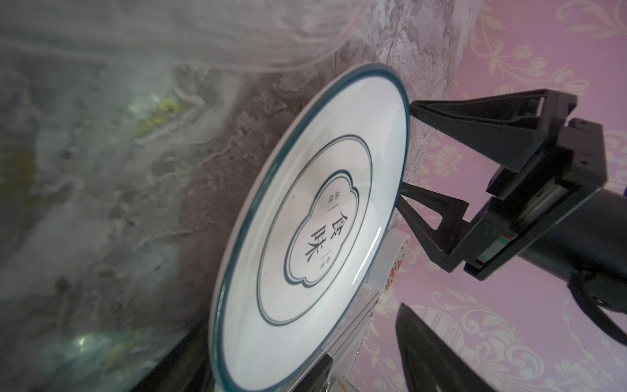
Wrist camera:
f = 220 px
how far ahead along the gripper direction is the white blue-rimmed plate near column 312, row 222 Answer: 4.2 centimeters
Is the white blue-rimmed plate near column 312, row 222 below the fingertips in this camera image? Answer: no
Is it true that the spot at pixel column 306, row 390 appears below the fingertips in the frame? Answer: yes
